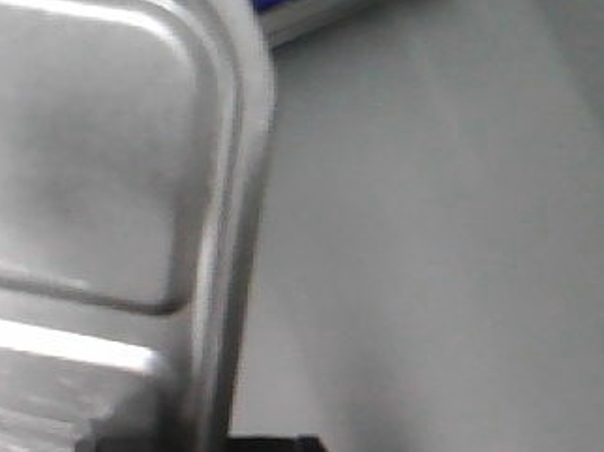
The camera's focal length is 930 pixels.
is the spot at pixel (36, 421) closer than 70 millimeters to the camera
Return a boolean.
false
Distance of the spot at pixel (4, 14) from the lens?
Somewhere near 113 millimeters.
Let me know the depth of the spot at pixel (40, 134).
That's 114 millimeters.
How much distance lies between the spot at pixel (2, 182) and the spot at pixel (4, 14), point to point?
Around 21 millimeters.
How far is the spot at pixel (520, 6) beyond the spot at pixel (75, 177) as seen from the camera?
Around 1013 millimeters, I think.
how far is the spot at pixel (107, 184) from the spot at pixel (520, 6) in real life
I get 1078 millimeters.
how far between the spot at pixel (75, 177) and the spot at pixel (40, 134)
Roughly 7 millimeters in a straight line.
